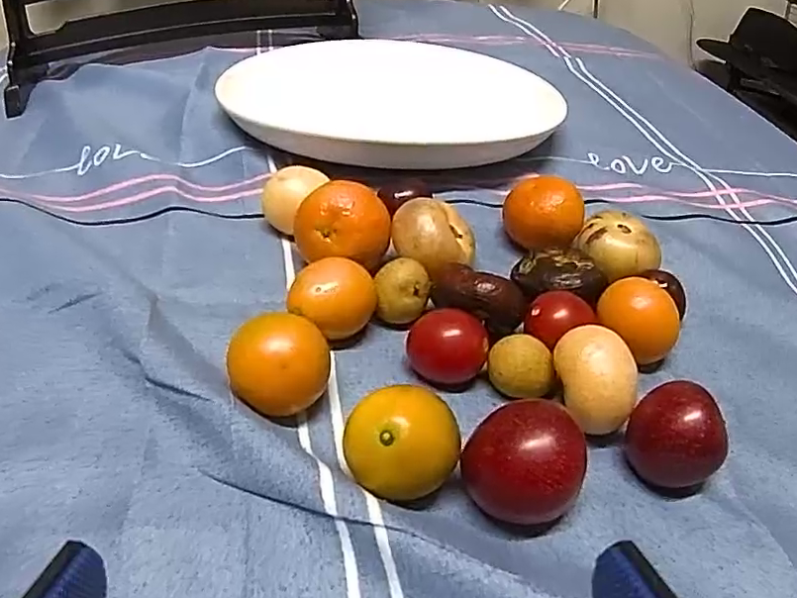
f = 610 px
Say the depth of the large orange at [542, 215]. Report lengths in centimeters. about 29.4 cm
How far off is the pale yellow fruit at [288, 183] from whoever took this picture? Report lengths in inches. about 11.9 in
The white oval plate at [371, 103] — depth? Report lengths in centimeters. about 44.9 cm
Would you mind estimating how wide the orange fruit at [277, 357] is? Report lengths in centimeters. about 3.8 cm
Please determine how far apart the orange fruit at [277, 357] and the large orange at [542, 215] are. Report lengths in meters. about 0.166 m
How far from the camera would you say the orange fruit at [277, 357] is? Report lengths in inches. about 8.4 in
